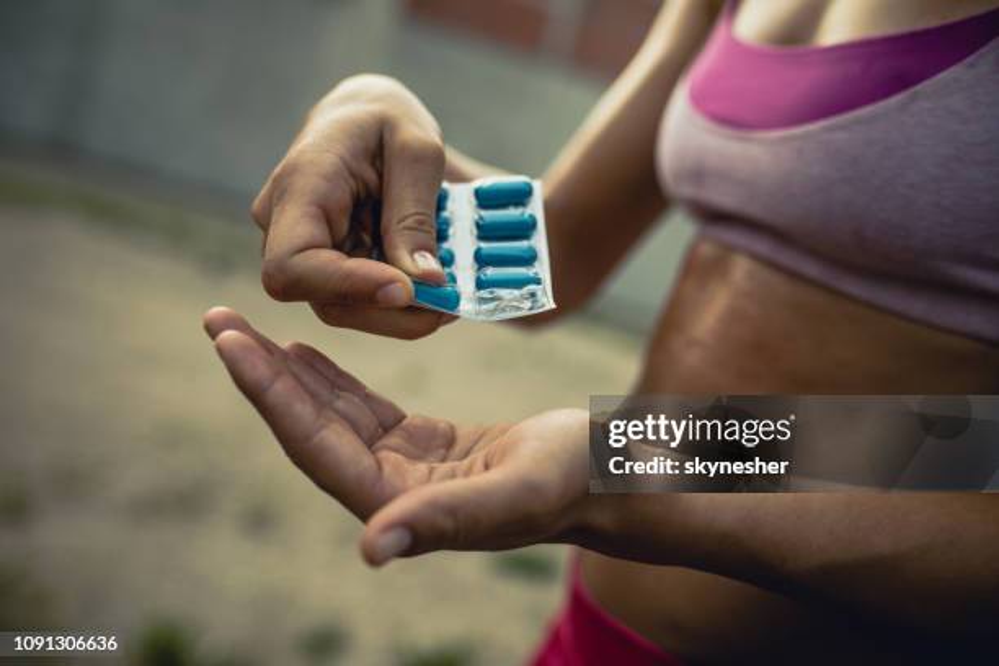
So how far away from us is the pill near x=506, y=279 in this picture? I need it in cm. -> 45.9 centimetres
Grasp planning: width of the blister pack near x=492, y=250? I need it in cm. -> 5.3 centimetres
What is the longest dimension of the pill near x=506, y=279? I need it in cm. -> 2.3 centimetres
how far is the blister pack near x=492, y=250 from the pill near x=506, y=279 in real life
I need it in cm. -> 1.5 centimetres
